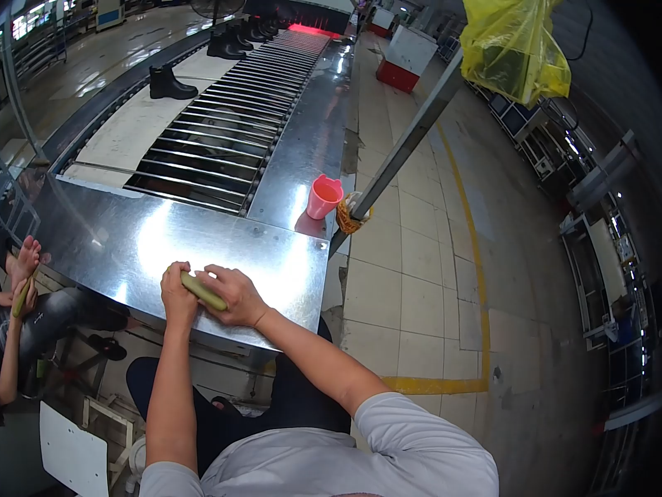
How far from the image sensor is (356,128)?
231.0 cm

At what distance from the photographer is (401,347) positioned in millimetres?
1414

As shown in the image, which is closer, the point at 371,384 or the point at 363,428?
the point at 363,428

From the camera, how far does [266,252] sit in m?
0.592

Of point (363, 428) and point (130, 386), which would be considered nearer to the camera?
point (363, 428)

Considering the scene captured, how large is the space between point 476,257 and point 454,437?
2.155 metres

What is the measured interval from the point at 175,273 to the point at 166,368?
184 millimetres

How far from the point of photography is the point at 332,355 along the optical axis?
0.416m

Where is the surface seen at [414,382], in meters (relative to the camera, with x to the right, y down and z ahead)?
(0.530, 0.814, 1.349)

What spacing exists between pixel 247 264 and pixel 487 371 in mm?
2004

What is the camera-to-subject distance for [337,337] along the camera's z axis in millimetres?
1325

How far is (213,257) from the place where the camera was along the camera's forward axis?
0.538m

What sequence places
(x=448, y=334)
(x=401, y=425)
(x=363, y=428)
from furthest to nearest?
(x=448, y=334) > (x=363, y=428) > (x=401, y=425)

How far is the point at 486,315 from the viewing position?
70.52 inches

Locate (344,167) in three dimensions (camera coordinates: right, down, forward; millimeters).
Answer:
(116, -642, 1952)

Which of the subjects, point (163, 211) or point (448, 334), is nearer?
point (163, 211)

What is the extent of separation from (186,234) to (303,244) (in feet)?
0.967

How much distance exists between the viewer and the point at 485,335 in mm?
1717

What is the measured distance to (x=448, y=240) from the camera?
2.019 metres

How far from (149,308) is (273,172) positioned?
506 mm

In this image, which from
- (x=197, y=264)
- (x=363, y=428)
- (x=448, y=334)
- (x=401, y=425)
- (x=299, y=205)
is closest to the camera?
(x=401, y=425)

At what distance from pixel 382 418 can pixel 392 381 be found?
3.856ft

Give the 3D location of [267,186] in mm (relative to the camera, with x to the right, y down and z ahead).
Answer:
(-178, -178, 692)
